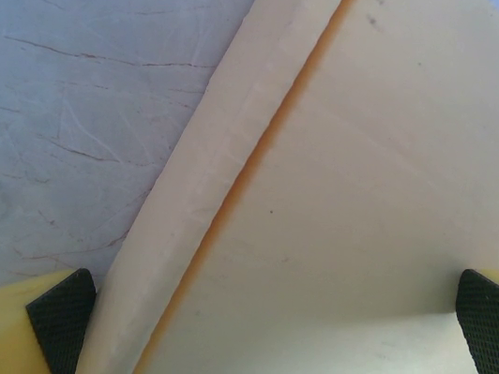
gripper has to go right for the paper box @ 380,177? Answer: Yes.
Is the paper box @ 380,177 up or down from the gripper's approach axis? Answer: Up.
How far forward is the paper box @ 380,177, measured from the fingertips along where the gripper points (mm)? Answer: 7 mm.
